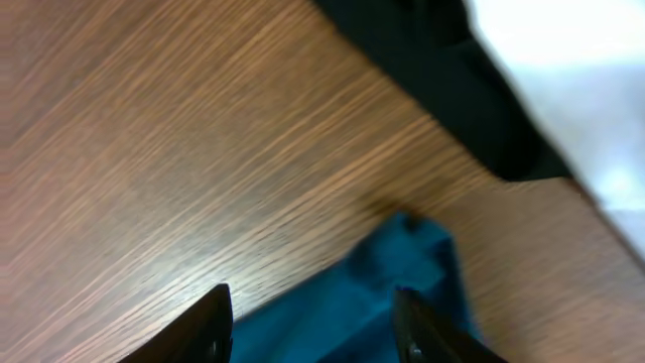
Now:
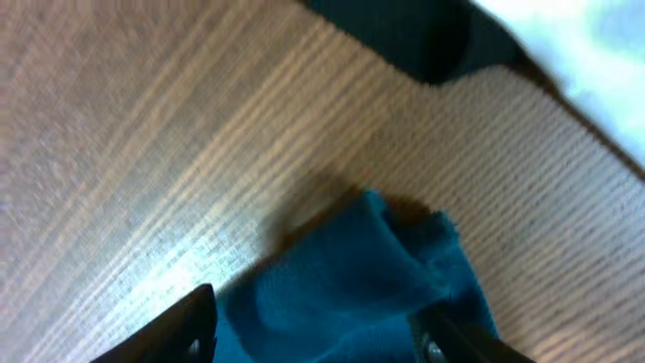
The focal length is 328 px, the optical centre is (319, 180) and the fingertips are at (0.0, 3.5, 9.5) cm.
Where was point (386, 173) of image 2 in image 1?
[454, 235]
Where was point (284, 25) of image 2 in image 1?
[399, 113]
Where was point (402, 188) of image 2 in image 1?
[465, 247]
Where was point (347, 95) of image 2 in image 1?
[435, 172]
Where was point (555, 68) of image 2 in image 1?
[598, 191]
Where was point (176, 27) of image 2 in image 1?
[315, 98]
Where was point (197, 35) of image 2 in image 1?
[329, 106]
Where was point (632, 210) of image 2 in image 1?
out of view
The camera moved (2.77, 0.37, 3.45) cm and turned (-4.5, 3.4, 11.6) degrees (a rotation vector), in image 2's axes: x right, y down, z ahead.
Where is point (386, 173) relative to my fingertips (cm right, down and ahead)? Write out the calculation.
Match in image 1: (454, 235)
Lens distortion: small
Without the rotation = (454, 235) rotated by (4.5, -3.4, -11.6) degrees = (436, 183)
Shift in x = 436 − 386 = 50 px
Pixels from centre = 436 − 319 = 117 px
Depth = (focal length × move right − pixels from centre × move ahead) ÷ shift = (328 × 2.77 − 117 × 3.45) ÷ 50 = (908.56 − 403.65) ÷ 50 = 504.91 ÷ 50 = 10.1 cm
Right of the camera = (x − centre x) × depth ÷ focal length = (386 − 319) × 10.1 ÷ 328 = 2.1 cm
Down from the camera = (y − centre y) × depth ÷ focal length = (173 − 180) × 10.1 ÷ 328 = -0.2 cm
Offset = (right, down, depth) − fingertips = (2.1, -0.2, 10.1) − (0.0, 3.5, 9.5) = (2.1, -3.7, 0.6) cm
If I closed now, would that point be between the fingertips? no
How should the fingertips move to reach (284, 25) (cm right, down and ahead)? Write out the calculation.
Match in image 1: (399, 113)
Lens distortion: small
Without the rotation = (399, 113) rotated by (4.5, -3.4, -11.6) degrees = (362, 74)
Shift in x = 362 − 284 = 78 px
Pixels from centre = 362 − 319 = 43 px
Depth = (focal length × move right − pixels from centre × move ahead) ÷ shift = (328 × 2.77 − 43 × 3.45) ÷ 78 = (908.56 − 148.35) ÷ 78 = 760.21 ÷ 78 = 9.7 cm
Right of the camera = (x − centre x) × depth ÷ focal length = (284 − 319) × 9.7 ÷ 328 = -1.0 cm
Down from the camera = (y − centre y) × depth ÷ focal length = (25 − 180) × 9.7 ÷ 328 = -4.6 cm
Offset = (right, down, depth) − fingertips = (-1.0, -4.6, 9.7) − (0.0, 3.5, 9.5) = (-1.0, -8.1, 0.2) cm
If I closed now, would that point be between the fingertips? no
